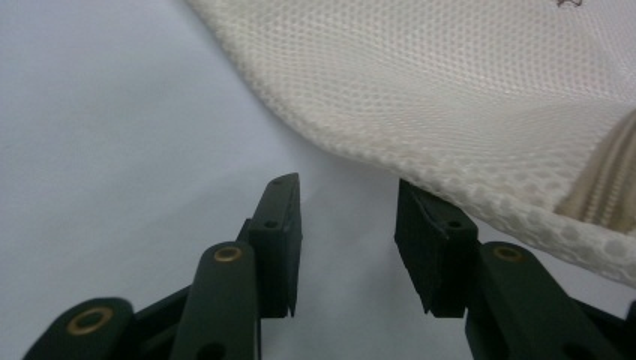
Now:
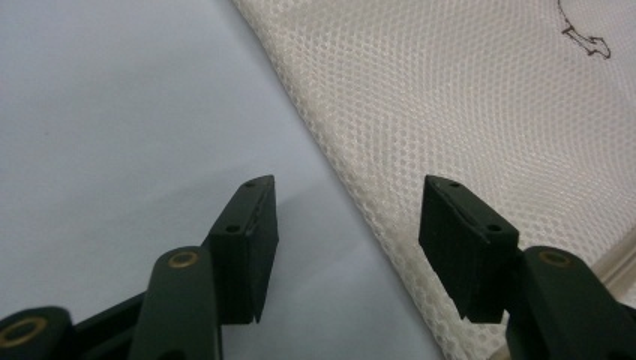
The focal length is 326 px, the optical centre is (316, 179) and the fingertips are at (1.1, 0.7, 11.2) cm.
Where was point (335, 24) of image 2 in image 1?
[284, 8]
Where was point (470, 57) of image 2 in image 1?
[429, 22]
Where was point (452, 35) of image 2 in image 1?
[406, 3]
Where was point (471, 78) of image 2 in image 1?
[433, 43]
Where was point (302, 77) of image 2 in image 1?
[255, 60]
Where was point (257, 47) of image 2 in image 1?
[211, 38]
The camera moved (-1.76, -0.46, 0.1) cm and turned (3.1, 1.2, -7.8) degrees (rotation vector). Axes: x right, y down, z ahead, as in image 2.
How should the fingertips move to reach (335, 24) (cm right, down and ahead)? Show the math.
In image 1: (284, 8)
Lens distortion: small
Without the rotation = (284, 8) rotated by (-3.1, -1.2, 7.8) degrees = (300, 26)
Disparity in x = 300 − 335 = -35 px
Pixels from centre = 300 − 316 = -16 px
Depth = (focal length × move right − pixels from centre × move ahead) / disparity = (326 × (-1.76) − (-16) × 0.1) / (-35) = (-573.76 − (-1.6)) / (-35) = -572.16 / (-35) = 16.3 cm
Right of the camera = (x − centre x) × depth / focal length = (335 − 316) × 16.3 / 326 = 0.9 cm
Down from the camera = (y − centre y) × depth / focal length = (24 − 179) × 16.3 / 326 = -7.8 cm
From the fingertips = (right, down, depth) − fingertips = (0.9, -7.8, 16.3) − (1.1, 0.7, 11.2) = (-0.2, -8.5, 5.1) cm
Would the fingertips close on that exact spot? no
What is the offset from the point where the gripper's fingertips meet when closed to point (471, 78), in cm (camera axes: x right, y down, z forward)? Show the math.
In image 1: (433, 43)
Lens distortion: small
Without the rotation = (433, 43) rotated by (-3.1, -1.2, 7.8) degrees = (439, 80)
Disparity in x = 439 − 471 = -32 px
Pixels from centre = 439 − 316 = 123 px
Depth = (focal length × move right − pixels from centre × move ahead) / disparity = (326 × (-1.76) − 123 × 0.1) / (-32) = (-573.76 − 12.3) / (-32) = -586.06 / (-32) = 18.3 cm
Right of the camera = (x − centre x) × depth / focal length = (471 − 316) × 18.3 / 326 = 8.7 cm
Down from the camera = (y − centre y) × depth / focal length = (78 − 179) × 18.3 / 326 = -5.7 cm
From the fingertips = (right, down, depth) − fingertips = (8.7, -5.7, 18.3) − (1.1, 0.7, 11.2) = (7.6, -6.4, 7.1) cm
Would the fingertips close on that exact spot? no
